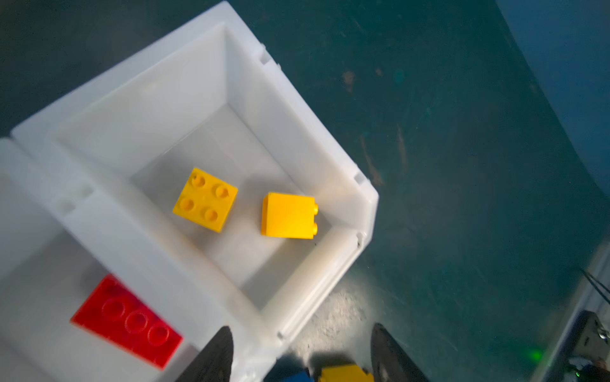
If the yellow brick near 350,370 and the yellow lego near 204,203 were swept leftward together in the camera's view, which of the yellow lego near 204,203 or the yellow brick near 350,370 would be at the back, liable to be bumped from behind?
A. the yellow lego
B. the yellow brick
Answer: B.
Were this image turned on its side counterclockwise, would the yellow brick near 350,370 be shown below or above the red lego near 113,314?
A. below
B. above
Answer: B.
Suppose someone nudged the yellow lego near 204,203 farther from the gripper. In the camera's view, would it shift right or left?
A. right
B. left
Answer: B.
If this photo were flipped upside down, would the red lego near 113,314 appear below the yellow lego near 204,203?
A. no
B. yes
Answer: A.
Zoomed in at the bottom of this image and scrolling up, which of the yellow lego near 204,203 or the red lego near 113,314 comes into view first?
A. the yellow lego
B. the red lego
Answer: B.
